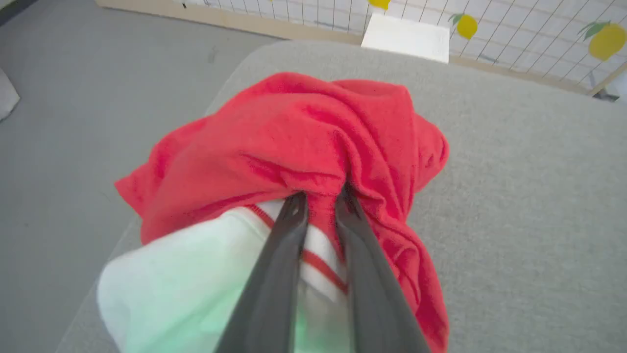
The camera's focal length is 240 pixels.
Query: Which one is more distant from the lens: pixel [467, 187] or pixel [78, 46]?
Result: pixel [78, 46]
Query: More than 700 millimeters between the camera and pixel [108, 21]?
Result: yes
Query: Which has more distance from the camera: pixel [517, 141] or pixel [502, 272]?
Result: pixel [517, 141]
